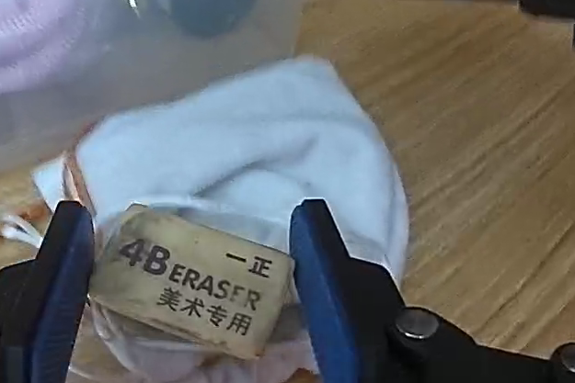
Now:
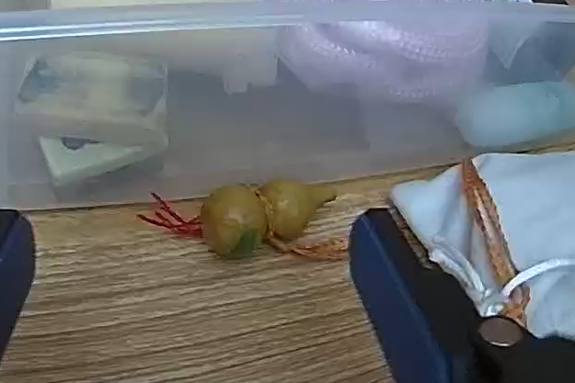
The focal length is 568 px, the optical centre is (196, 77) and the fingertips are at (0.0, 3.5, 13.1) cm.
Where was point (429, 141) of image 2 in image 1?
[68, 117]
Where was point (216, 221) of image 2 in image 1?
out of view
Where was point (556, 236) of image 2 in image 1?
[133, 187]
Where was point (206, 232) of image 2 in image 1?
out of view
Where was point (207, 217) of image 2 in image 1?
out of view
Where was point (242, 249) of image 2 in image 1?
out of view
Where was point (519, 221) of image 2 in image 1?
[102, 180]
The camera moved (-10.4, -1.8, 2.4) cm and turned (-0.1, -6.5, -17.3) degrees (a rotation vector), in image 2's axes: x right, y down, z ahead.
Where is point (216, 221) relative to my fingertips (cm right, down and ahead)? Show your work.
In image 1: out of view, so can't triangulate
Depth ≈ 14.7 cm
Right of the camera = (x - centre x) × depth / focal length = (216 - 196) × 14.7 / 568 = 0.5 cm
Down from the camera = (y - centre y) × depth / focal length = (221 - 77) × 14.7 / 568 = 3.7 cm
From the fingertips = (right, down, depth) - fingertips = (0.5, 3.7, 14.7) - (0.0, 3.5, 13.1) = (0.5, 0.2, 1.6) cm
Would closing now pinch that exact spot? maybe
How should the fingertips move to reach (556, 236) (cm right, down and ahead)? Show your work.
In image 1: (133, 187)
Lens distortion: too large to triangulate
Depth ≈ 12.7 cm
Right of the camera ≈ 9.8 cm
Down from the camera ≈ 4.3 cm
From the fingertips = (right, down, depth) - fingertips = (9.8, 4.3, 12.7) - (0.0, 3.5, 13.1) = (9.8, 0.8, -0.4) cm
Would closing now pinch that exact spot? no
